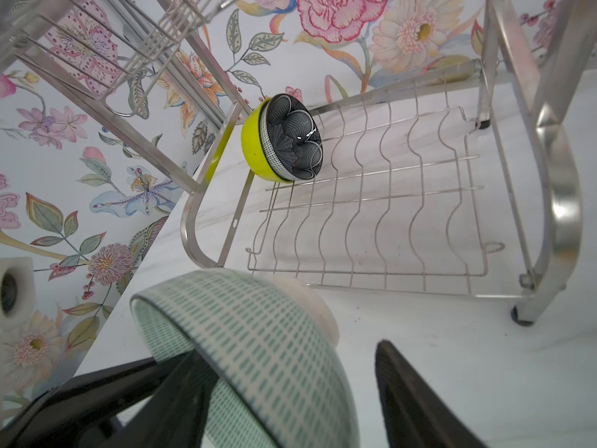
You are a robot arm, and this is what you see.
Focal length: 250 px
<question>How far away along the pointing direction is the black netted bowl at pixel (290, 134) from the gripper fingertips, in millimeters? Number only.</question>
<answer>335</answer>
